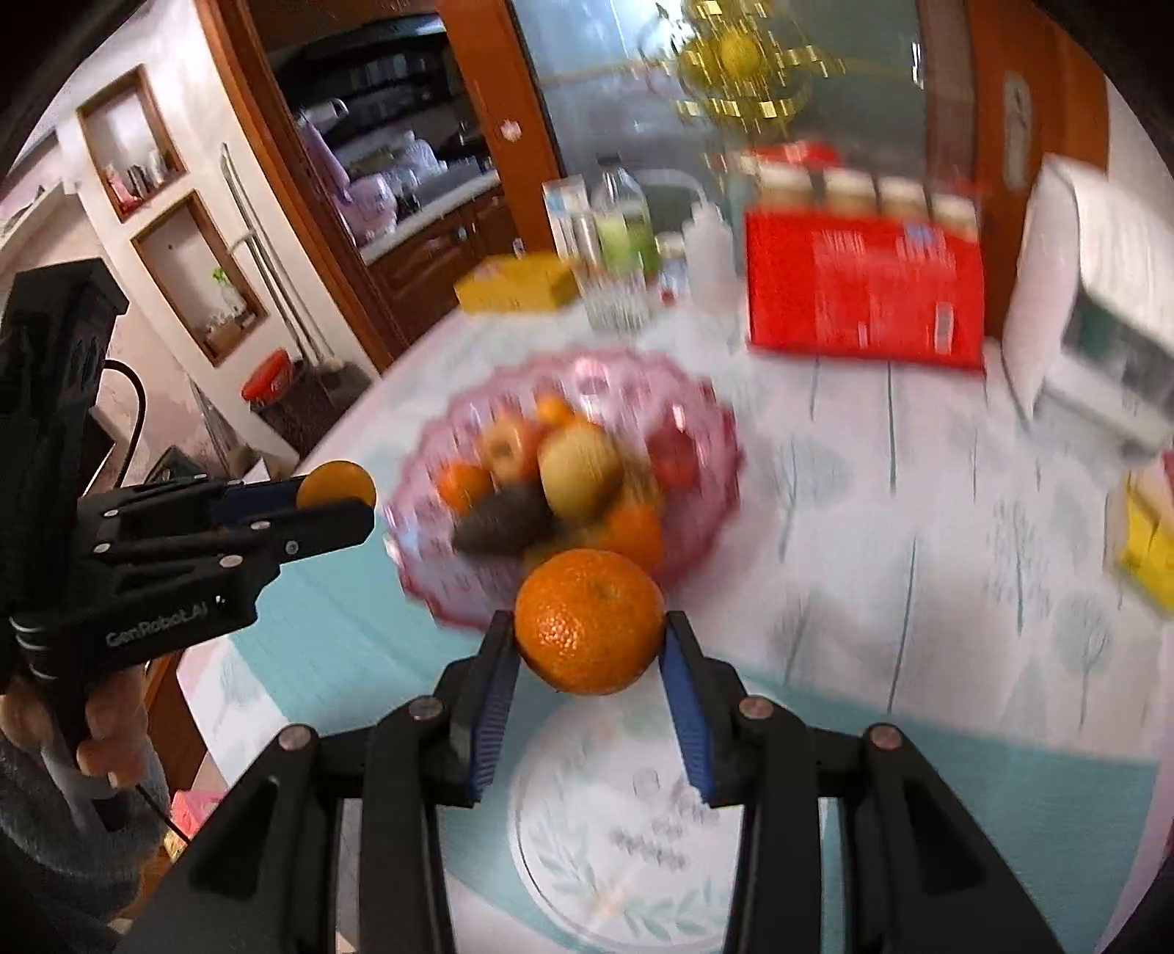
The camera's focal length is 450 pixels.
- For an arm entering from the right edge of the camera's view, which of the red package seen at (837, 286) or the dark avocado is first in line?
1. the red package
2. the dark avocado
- 1
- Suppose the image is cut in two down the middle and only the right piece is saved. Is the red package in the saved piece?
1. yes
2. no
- 1
